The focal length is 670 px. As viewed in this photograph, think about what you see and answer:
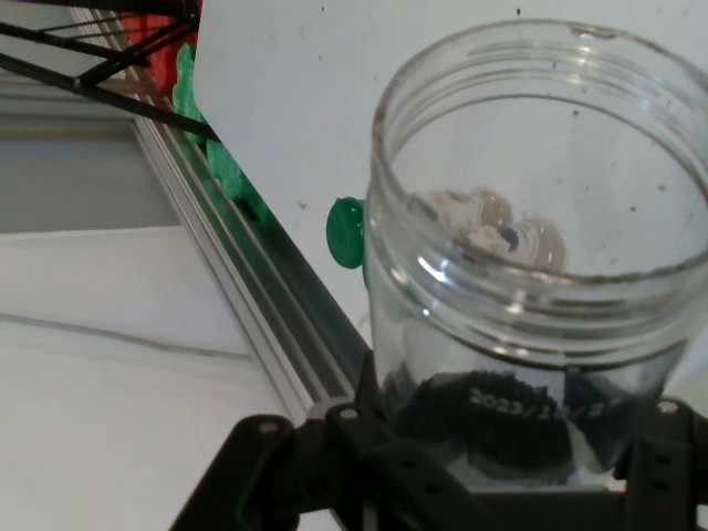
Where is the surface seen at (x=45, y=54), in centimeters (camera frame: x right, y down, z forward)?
(-51.0, -35.0, 111.9)

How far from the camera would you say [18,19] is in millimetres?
1159

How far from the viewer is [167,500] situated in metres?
0.597

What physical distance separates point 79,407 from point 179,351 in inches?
4.77

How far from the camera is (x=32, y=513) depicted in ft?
1.817

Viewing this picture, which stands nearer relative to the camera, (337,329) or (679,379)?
(679,379)

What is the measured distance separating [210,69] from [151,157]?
1.031 ft

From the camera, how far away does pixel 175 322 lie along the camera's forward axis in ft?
2.509

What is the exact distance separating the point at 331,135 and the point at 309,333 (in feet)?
0.781

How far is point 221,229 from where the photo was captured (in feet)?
2.687

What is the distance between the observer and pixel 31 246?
79.9 cm

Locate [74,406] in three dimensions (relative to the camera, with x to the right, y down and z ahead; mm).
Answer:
(-267, 135, 646)

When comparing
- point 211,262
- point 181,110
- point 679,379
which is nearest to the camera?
point 679,379

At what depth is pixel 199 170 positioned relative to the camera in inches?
36.04

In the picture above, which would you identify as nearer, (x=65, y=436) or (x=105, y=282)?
(x=65, y=436)

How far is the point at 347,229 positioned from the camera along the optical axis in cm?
33.1

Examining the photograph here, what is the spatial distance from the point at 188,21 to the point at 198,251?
0.956 feet
